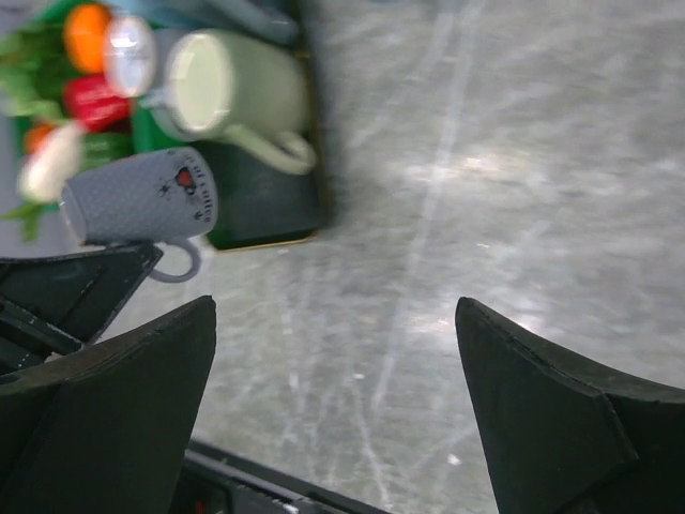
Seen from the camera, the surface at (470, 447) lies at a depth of 34 centimeters.
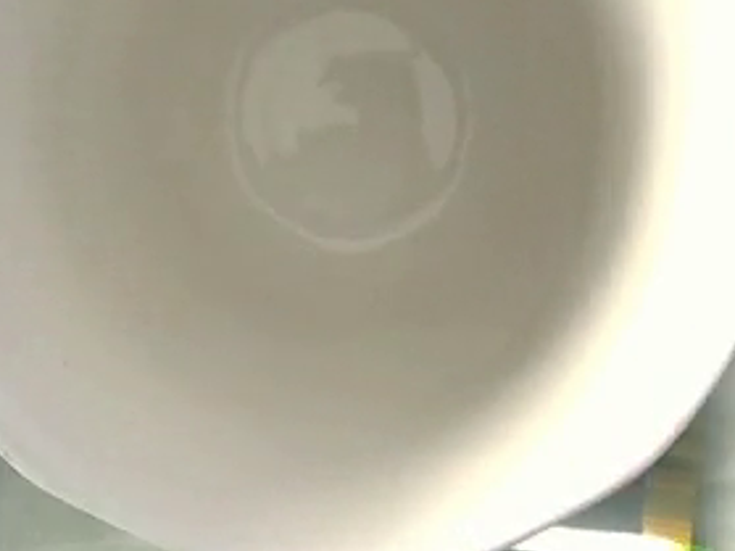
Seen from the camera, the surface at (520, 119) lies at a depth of 11 centimeters.
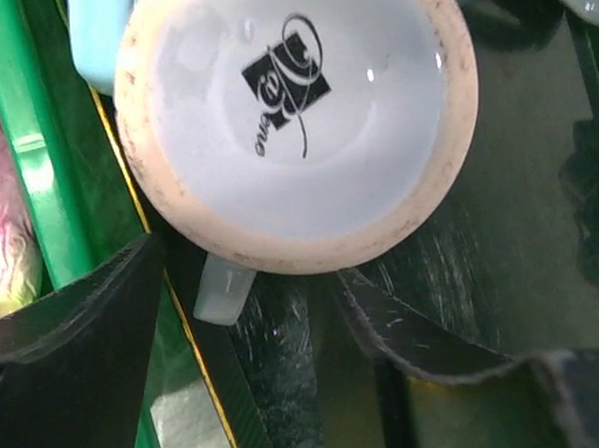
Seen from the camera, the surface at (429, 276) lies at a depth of 21 centimeters.
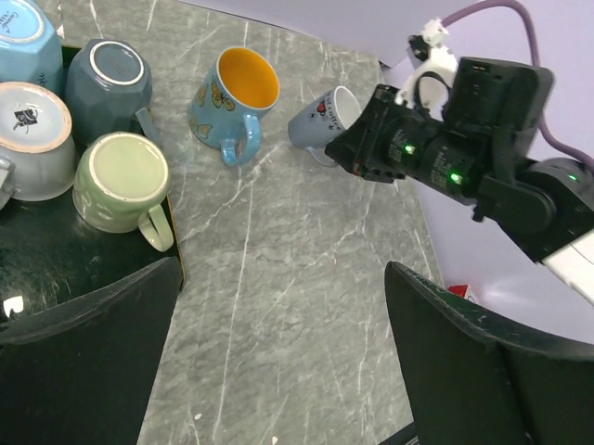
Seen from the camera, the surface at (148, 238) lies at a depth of 41 centimeters.
